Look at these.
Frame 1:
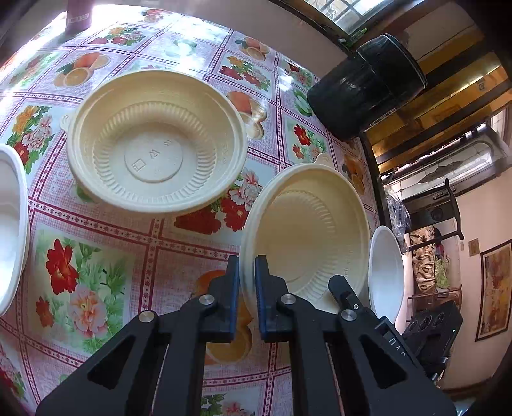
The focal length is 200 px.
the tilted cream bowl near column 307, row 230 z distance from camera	7.4 inches
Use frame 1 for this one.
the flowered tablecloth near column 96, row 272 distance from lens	4.4 inches
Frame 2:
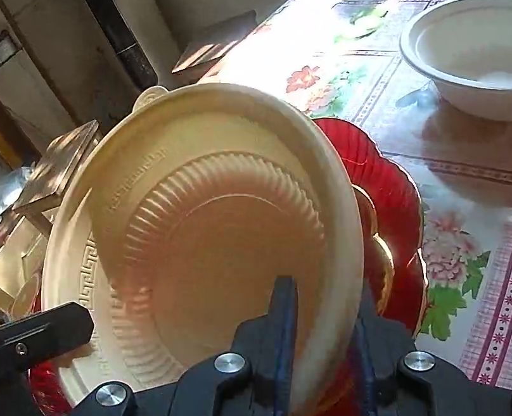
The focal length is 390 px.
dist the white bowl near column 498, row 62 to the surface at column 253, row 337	10.2 inches
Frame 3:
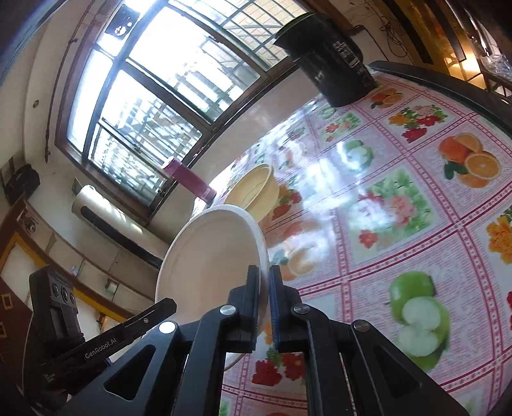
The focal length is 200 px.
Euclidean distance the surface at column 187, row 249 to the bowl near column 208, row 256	1.0 inches
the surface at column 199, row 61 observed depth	40.7 inches
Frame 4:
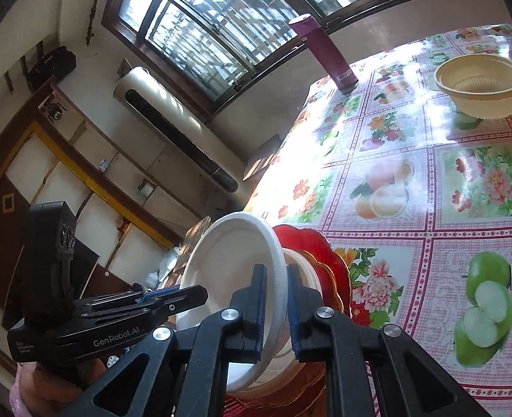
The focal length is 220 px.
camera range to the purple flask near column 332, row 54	16.7 inches
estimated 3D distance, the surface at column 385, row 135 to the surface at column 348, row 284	9.3 inches
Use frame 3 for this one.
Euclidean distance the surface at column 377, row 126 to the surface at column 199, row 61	56.1 inches
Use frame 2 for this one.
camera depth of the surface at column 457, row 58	9.3 inches
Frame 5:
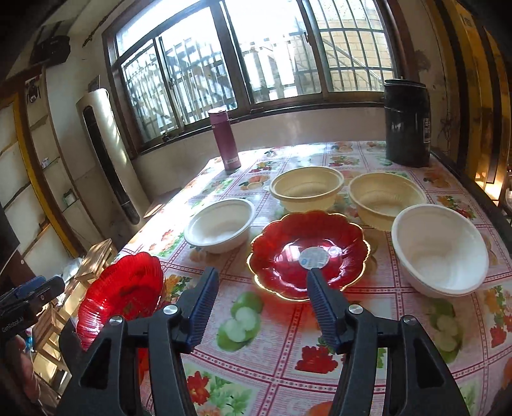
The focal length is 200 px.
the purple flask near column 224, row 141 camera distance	24.3 inches
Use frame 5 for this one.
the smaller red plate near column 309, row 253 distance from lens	10.9 inches
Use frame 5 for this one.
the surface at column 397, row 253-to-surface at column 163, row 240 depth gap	9.1 inches
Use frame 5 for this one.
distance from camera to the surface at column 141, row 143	69.8 inches
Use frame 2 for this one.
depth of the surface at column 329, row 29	14.6 inches
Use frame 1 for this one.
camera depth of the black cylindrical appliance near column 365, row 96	10.4 inches
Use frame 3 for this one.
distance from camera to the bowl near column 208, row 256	7.9 inches
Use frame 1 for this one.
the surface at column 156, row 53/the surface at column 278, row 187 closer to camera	the surface at column 278, row 187
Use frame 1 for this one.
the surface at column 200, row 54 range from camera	9.7 inches
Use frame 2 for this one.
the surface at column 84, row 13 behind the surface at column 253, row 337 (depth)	64.0 inches
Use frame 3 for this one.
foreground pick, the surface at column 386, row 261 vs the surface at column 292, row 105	the surface at column 386, row 261
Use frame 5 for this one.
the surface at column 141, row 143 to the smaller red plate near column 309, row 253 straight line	88.3 inches
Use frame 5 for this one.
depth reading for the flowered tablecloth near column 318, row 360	6.0 inches
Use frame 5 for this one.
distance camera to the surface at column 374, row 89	42.4 inches
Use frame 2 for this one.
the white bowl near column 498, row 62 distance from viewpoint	9.0 inches
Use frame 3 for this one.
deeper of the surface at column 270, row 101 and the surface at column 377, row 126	the surface at column 270, row 101
